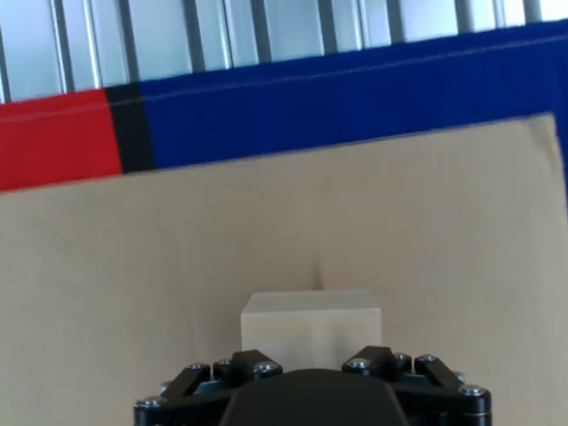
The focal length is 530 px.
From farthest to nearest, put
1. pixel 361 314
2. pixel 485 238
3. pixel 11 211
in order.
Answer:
pixel 11 211 → pixel 485 238 → pixel 361 314

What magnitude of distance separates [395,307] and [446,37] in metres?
0.161

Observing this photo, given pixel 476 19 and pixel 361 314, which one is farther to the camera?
pixel 476 19

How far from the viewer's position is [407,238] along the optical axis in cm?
30.9

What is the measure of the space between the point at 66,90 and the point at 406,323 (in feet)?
0.804

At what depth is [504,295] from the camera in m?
0.304

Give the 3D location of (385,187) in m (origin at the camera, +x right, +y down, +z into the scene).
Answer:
(0.059, -0.015, 0.310)

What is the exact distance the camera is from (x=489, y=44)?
30.8 centimetres

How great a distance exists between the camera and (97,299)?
323mm

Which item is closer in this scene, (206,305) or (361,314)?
(361,314)

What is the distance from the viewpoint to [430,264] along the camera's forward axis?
0.307 metres

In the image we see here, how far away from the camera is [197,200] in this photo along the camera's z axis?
0.319 meters

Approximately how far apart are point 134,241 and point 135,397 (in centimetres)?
9.2

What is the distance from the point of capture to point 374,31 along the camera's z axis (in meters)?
0.315

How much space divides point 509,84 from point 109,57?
23.7 cm

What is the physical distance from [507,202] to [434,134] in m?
0.058

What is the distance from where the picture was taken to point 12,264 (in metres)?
0.328

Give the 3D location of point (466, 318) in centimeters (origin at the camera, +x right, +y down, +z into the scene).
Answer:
(10.7, 6.2, 30.6)

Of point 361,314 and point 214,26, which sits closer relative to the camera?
point 361,314

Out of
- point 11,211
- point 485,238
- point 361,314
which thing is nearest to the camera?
point 361,314

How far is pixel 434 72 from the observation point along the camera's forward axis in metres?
0.311

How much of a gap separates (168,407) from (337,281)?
19.3 cm

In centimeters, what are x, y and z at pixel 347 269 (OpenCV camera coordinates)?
(3.7, 3.3, 31.1)
